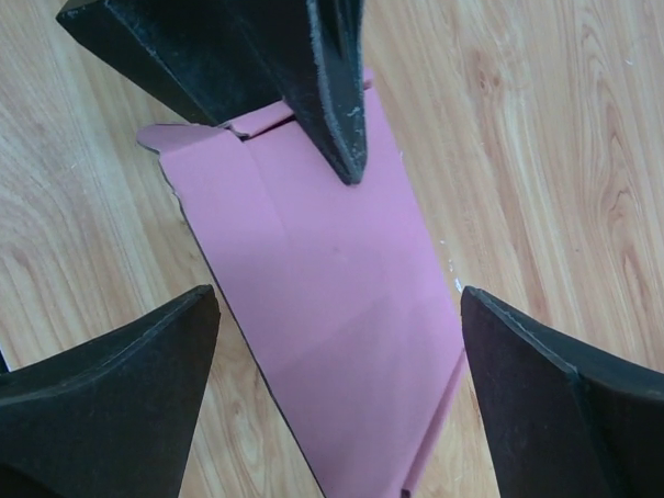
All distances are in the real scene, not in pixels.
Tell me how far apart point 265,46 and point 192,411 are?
96 mm

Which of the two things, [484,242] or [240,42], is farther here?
[484,242]

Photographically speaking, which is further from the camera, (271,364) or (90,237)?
(90,237)

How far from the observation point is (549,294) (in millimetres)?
296

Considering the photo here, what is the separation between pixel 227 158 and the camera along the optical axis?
0.113m

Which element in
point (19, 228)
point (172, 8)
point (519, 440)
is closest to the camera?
point (519, 440)

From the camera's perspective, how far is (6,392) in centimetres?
7.0

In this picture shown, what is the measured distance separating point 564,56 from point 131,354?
32.2 centimetres

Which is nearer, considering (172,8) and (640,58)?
(172,8)

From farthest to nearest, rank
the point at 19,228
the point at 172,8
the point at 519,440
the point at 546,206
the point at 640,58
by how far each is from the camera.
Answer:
the point at 640,58 > the point at 546,206 > the point at 19,228 > the point at 172,8 > the point at 519,440

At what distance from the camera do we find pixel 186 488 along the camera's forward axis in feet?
0.683

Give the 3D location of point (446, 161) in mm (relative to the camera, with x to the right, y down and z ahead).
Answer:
(65, -50, 265)

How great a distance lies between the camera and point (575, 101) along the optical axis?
308 mm

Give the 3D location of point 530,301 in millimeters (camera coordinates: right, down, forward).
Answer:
(124, 32, 290)

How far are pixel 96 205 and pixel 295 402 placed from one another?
129 mm

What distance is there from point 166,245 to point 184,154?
11.0cm

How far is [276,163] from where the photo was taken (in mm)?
125

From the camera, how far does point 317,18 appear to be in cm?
10.6

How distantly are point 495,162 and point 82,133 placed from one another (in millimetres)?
218

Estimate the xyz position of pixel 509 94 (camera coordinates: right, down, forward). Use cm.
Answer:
(10.9, -9.5, 28.5)

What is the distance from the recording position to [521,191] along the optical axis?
0.288 m

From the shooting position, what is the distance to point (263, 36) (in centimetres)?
11.0

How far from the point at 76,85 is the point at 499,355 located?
7.45 inches
